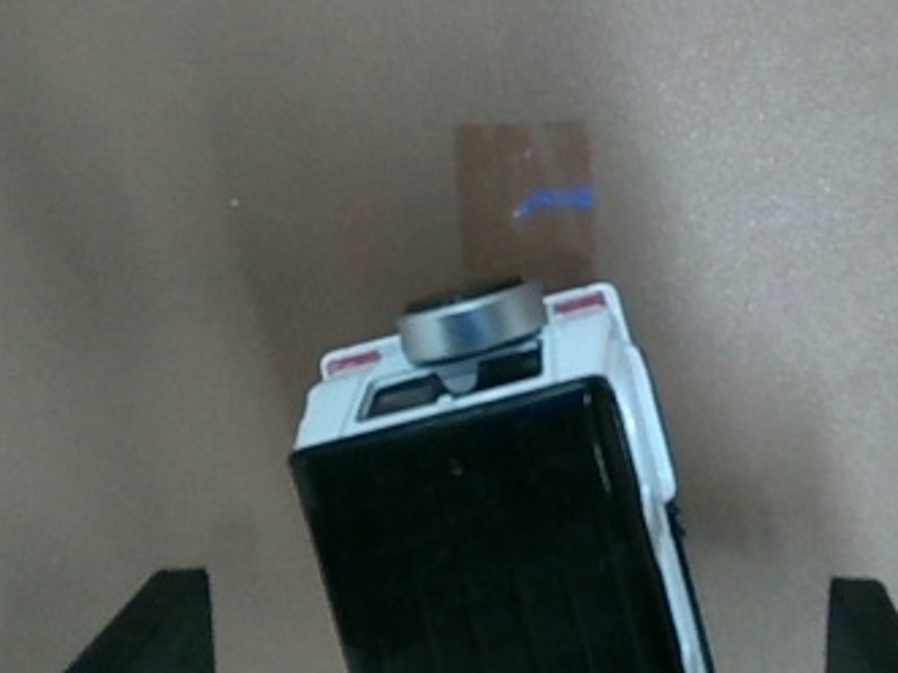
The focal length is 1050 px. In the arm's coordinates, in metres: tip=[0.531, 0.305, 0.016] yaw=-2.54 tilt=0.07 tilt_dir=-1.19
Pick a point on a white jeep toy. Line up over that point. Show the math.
White jeep toy: pixel (524, 611)
Spot straight below the gripper: (529, 603)
Error right in the picture ~ 0.002 m
Error up in the picture ~ 0.011 m
Picture right, in the arm's axes = (cos(yaw), sin(yaw)) = (cos(-2.54), sin(-2.54)) = (-0.824, -0.566)
Picture up, in the arm's axes = (-sin(yaw), cos(yaw)) = (0.566, -0.824)
Move = error right * picture right + error up * picture up = 0.002 * (-0.824, -0.566) + 0.011 * (0.566, -0.824) = (0.005, -0.010) m
New position = tip + move = (0.531, 0.305) + (0.005, -0.010) = (0.536, 0.295) m
Distance to move = sqrt(0.005**2 + (-0.010)**2) = 0.011 m
Lined up before moving (within 0.02 m)? 0.011 < 0.02, so yes
